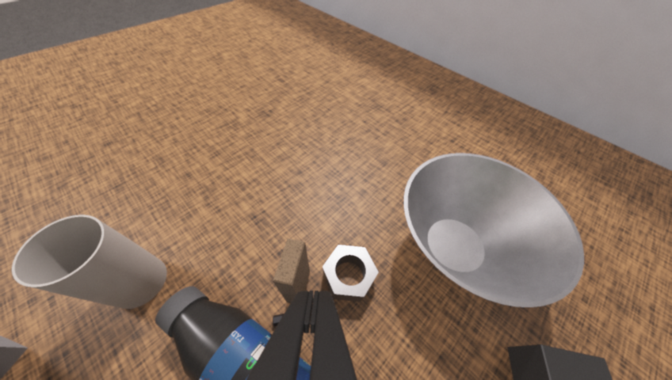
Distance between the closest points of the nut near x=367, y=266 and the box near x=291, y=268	0.011 metres
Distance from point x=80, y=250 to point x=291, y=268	0.154 metres
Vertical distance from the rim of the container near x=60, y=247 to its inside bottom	0.071 metres
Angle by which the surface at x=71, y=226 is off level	90 deg
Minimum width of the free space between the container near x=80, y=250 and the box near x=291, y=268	0.102 metres
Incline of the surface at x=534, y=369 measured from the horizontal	90 deg
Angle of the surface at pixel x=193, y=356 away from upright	63 deg
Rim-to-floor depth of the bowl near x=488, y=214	0.055 metres
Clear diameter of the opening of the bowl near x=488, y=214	0.119 metres
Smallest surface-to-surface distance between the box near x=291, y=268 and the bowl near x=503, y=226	0.073 metres
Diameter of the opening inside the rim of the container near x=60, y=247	0.041 metres
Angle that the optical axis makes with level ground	55 deg
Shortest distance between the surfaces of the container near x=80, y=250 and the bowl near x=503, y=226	0.191 metres
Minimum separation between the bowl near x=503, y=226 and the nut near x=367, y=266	0.039 metres
